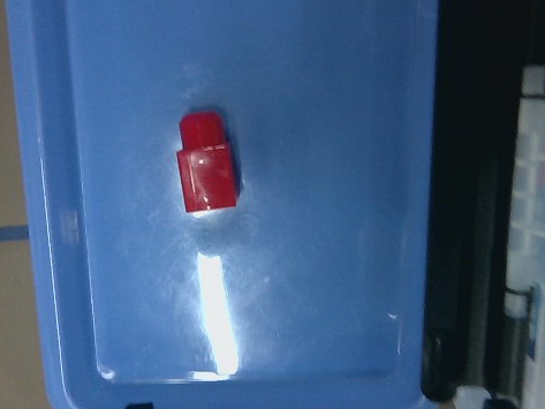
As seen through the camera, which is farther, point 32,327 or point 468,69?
point 32,327

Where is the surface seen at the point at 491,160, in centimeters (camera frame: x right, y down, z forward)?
(8.7, -1.7, 21.4)

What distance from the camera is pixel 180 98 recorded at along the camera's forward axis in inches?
14.18

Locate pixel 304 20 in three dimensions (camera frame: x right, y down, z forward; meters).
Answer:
(0.020, -0.115, 0.340)

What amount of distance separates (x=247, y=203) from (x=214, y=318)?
90 mm

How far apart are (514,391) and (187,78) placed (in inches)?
10.32

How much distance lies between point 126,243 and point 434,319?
23.0cm

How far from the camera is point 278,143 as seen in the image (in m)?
0.359

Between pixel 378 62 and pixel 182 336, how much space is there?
0.236 meters

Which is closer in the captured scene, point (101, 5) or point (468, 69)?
point (468, 69)

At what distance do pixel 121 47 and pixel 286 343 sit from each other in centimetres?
23.5

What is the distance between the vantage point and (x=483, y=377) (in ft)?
0.745

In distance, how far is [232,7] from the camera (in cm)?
34.3

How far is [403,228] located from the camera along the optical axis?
0.375 metres

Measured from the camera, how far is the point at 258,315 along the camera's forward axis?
0.390 m

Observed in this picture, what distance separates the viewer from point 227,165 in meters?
0.336

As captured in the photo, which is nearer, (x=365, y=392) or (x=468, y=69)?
(x=468, y=69)

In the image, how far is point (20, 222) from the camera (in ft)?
1.224

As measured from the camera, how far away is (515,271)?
8.58 inches

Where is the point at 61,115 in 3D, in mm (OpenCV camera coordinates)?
(-136, -57, 352)

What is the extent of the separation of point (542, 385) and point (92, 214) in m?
0.291
